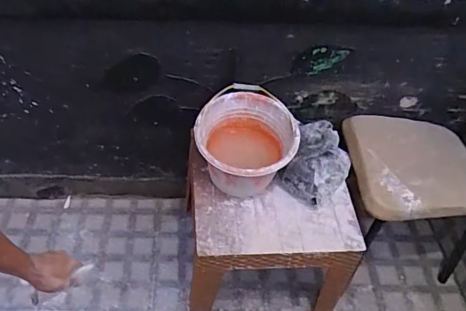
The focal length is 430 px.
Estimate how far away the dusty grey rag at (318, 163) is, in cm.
127.6
